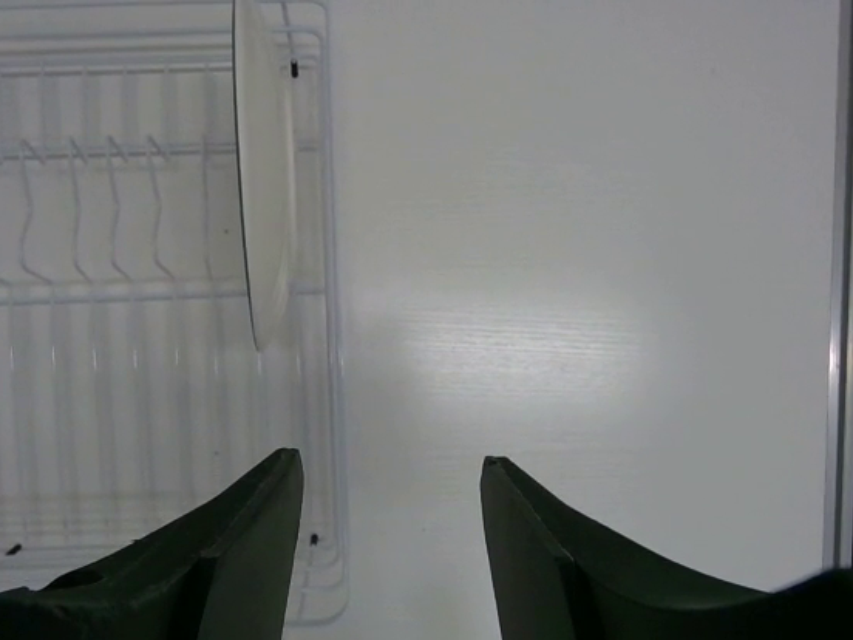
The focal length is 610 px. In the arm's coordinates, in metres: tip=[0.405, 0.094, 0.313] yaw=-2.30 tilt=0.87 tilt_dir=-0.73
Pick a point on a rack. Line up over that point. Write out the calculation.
Rack: at (99, 387)
Spot straight below the gripper: (391, 411)
Gap right in the image ≈ -0.226 m
Gap up in the image ≈ 0.020 m
Image right, in the arm's axes = (cos(yaw), sin(yaw)) = (cos(-2.30), sin(-2.30)) = (-0.666, -0.746)
Image up, in the arm's axes = (-sin(yaw), cos(yaw)) = (0.746, -0.666)
Move = gap right × image right + gap up × image up = -0.226 × (-0.666, -0.746) + 0.020 × (0.746, -0.666) = (0.165, 0.155) m
Target = tip + move = (0.405, 0.094) + (0.165, 0.155) = (0.570, 0.249) m
Distance to move = √(0.165² + 0.155²) = 0.226 m
Lined up before moving (within 0.02 m)? 0.226 ≥ 0.02, so no
